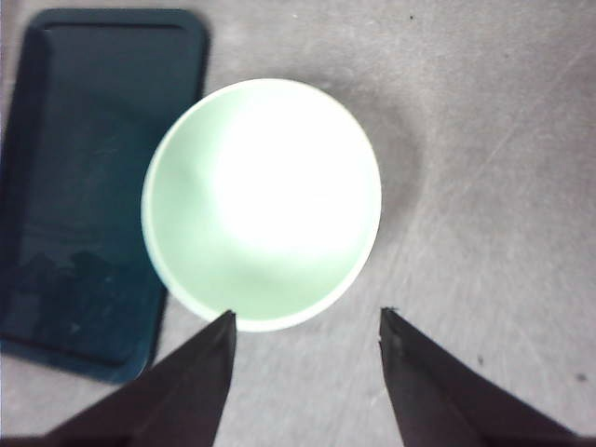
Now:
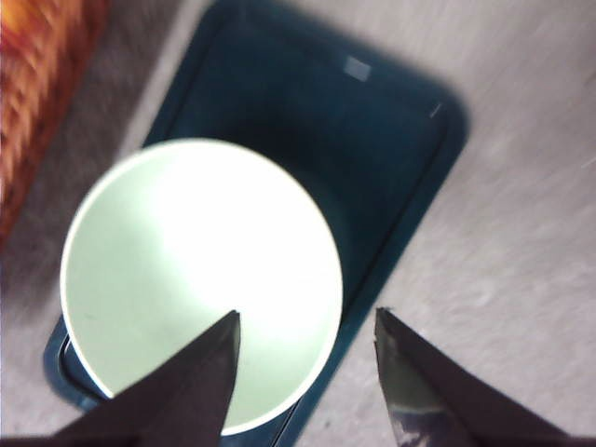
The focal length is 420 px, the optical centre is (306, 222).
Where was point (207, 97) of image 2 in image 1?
[33, 85]
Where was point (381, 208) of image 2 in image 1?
[165, 106]
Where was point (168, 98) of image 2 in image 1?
[10, 98]
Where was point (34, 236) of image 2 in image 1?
out of view
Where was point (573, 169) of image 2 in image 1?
[284, 23]
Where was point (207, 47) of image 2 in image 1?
[26, 54]
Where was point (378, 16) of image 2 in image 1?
out of view
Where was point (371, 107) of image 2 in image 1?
[137, 43]
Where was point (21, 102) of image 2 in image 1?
out of view
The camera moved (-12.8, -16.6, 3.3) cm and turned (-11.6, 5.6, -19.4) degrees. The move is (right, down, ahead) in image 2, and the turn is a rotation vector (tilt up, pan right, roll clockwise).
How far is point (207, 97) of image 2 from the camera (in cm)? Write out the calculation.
Match in image 1: (33, 85)
Lens distortion: small
With the camera's turn undone = (33, 85) rotated by (11.6, -5.6, 19.4) degrees = (23, -142)
Parallax in y = -142 - 97 = -239 px
Pixels from centre = -142 - 222 = -364 px
Depth = (focal length · move down - pixels from centre · move ahead) / parallax = (420 · (-16.6) - (-364) · 3.3) / (-239) = (-6972 - (-1201.2)) / (-239) = -5770.8 / (-239) = 24.1 cm
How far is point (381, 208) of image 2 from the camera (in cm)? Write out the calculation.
Match in image 1: (165, 106)
Lens distortion: small
With the camera's turn undone = (165, 106) rotated by (11.6, -5.6, 19.4) degrees = (171, -52)
Parallax in y = -52 - 208 = -260 px
Pixels from centre = -52 - 222 = -274 px
Depth = (focal length · move down - pixels from centre · move ahead) / parallax = (420 · (-16.6) - (-274) · 3.3) / (-260) = (-6972 - (-904.2)) / (-260) = -6067.8 / (-260) = 23.3 cm
